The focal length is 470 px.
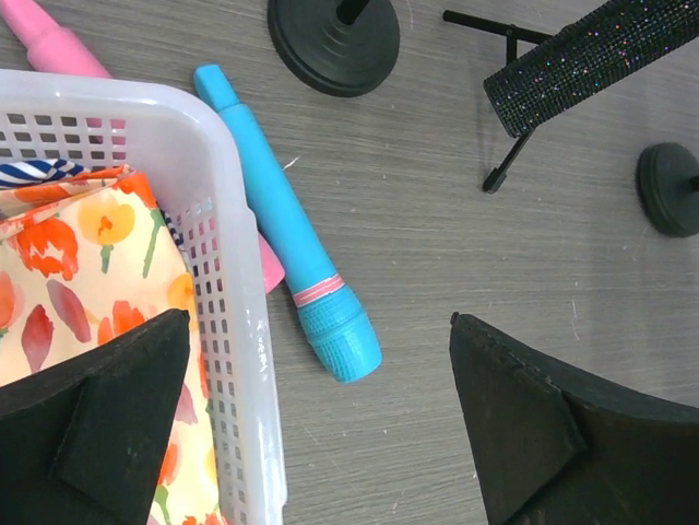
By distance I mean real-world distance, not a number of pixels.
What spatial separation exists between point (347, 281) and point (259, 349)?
0.491ft

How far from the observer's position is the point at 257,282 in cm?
22.4

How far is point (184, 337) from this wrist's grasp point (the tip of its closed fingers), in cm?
4.2

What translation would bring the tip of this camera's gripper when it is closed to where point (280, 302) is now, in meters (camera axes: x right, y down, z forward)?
(-0.040, 0.010, 0.187)

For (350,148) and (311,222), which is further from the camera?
(350,148)

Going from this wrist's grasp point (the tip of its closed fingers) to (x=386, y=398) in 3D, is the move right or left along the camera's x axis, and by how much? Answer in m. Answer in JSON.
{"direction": "right", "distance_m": 0.038}

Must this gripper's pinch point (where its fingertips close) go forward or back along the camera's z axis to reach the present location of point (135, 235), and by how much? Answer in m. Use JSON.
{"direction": "forward", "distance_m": 0.072}

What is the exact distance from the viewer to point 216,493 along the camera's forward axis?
0.729ft

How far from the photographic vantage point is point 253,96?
34.7 cm

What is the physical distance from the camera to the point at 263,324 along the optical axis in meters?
0.223

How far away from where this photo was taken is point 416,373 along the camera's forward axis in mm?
380

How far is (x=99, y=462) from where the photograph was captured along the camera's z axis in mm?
88

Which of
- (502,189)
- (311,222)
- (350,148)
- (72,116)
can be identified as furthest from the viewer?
(502,189)

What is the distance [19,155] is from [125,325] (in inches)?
3.85

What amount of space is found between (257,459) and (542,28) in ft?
1.631

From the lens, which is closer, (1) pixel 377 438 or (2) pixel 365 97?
(1) pixel 377 438

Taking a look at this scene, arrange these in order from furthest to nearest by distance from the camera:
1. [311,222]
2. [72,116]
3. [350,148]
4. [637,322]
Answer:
[637,322]
[350,148]
[311,222]
[72,116]

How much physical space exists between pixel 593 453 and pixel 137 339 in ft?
0.320

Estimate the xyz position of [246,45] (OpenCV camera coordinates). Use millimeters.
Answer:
(-77, -162, 348)

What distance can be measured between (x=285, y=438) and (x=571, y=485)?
27.5 cm

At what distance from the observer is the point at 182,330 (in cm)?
14.2

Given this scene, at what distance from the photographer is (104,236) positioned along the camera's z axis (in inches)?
8.51

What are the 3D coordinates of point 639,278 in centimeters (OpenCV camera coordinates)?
(30.9, 1.7, 51.6)

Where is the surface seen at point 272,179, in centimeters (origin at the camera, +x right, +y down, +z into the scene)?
(-5.1, -5.5, 31.1)

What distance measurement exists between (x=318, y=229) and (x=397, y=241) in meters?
0.069

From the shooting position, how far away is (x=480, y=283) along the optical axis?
1.375 ft

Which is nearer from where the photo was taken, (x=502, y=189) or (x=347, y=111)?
(x=347, y=111)
